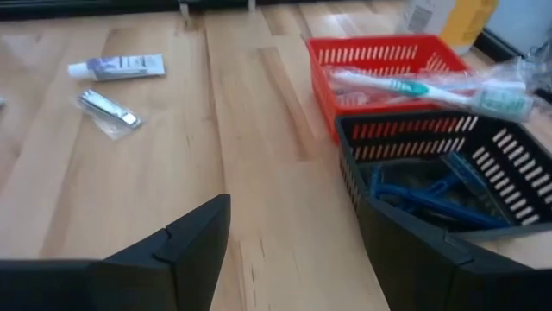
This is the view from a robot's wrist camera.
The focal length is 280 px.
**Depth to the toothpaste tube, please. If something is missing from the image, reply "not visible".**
32.0cm.

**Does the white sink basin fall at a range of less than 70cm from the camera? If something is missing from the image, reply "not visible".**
not visible

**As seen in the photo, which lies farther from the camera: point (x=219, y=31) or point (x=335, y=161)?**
Point (x=219, y=31).

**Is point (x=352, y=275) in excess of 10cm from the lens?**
Yes.

